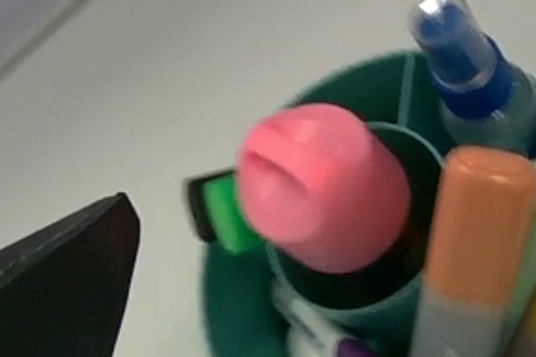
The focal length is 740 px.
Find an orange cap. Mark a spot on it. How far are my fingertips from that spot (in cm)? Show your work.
Where the fingertips would meet: pixel (345, 211), depth ~ 14.9 cm
Orange cap: pixel (486, 199), depth ~ 18.9 cm
Ahead = object depth - fingertip depth = 18.9 - 14.9 = 4.0 cm
Right of the fingertips ~ 3.5 cm
Down from the fingertips ~ 0.2 cm
Straight-line distance = sqrt(ahead**2 + right**2 + down**2) = sqrt(4.0**2 + 3.5**2 + 0.2**2) = 5.3 cm
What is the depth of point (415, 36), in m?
0.214
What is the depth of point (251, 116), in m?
0.422
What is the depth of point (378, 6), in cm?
42.4
